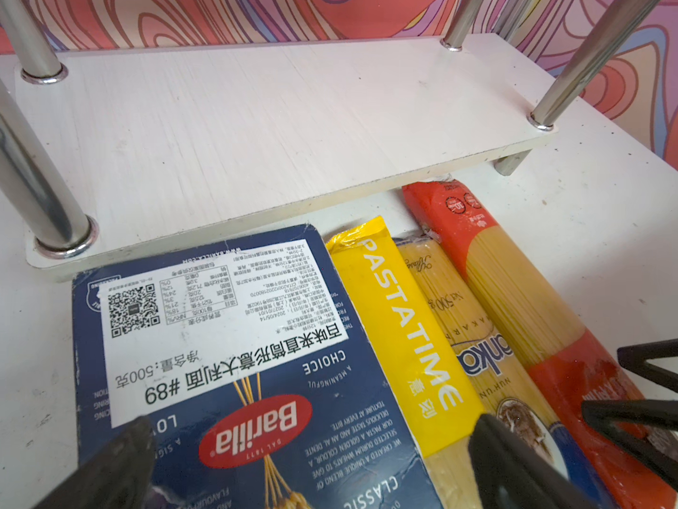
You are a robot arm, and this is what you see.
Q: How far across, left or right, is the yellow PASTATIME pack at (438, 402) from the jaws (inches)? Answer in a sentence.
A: Seen from the wrist camera, the yellow PASTATIME pack at (438, 402) is offset from the fingertips by 3.2 inches right.
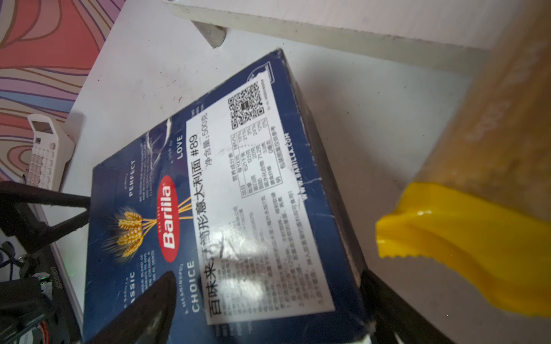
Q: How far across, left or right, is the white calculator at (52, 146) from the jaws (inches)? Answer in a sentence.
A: Seen from the wrist camera, the white calculator at (52, 146) is offset from the fingertips by 14.7 inches left.
